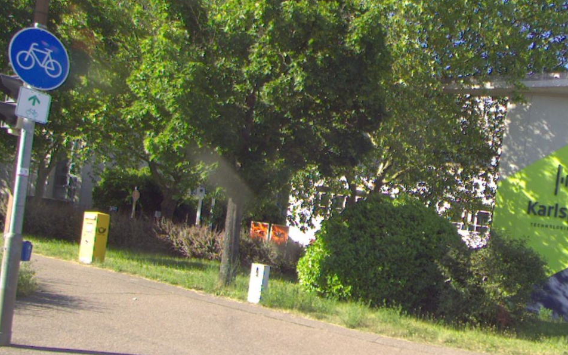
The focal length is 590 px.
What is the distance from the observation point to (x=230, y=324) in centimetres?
918

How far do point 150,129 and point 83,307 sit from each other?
7494 millimetres

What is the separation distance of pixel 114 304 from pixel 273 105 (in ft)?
17.8

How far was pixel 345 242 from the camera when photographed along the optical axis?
1464cm

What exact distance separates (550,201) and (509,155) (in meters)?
2.24

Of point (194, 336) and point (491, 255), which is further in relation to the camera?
point (491, 255)

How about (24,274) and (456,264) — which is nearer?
(24,274)

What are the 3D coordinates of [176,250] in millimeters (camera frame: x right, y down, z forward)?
(-4682, 3145, 26595)

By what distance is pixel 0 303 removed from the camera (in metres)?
8.53

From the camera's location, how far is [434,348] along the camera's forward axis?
9289mm

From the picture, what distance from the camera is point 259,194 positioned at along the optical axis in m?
13.2

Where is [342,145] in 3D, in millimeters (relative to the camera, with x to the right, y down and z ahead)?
(1306, -660, 12963)

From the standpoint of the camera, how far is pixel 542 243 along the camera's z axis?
20.2 metres

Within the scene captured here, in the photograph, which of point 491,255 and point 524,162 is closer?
point 491,255

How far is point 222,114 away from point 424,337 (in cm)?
629

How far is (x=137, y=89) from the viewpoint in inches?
569

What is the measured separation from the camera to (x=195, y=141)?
42.3ft

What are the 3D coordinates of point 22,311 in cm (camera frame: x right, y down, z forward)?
(-352, 177, 831)

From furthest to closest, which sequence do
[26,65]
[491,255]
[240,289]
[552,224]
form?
[552,224] → [240,289] → [491,255] → [26,65]

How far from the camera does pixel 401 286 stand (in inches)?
542

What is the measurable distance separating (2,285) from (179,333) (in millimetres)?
2899

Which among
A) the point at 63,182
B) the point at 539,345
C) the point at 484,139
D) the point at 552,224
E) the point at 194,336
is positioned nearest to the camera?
the point at 194,336

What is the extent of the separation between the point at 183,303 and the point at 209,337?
2.73 metres
